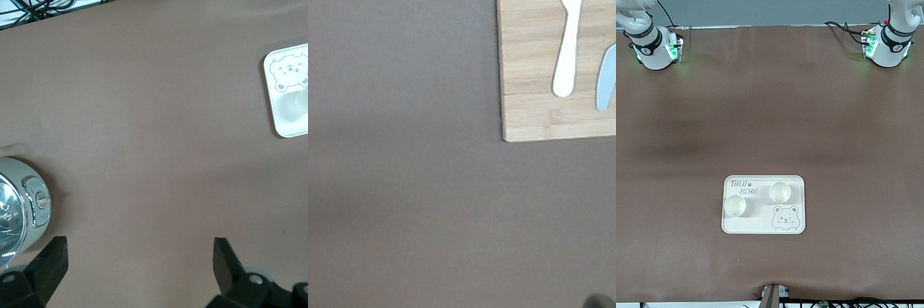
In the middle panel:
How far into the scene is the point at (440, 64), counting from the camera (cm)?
Maybe 60.7cm.

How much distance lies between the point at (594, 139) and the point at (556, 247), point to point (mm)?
About 137mm, straight-line.

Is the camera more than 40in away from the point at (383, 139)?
No

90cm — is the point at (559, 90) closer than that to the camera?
Yes

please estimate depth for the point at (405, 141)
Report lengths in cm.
It's roughly 61.7cm from the lens.

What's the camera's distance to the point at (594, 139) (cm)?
Close to 64.4cm.

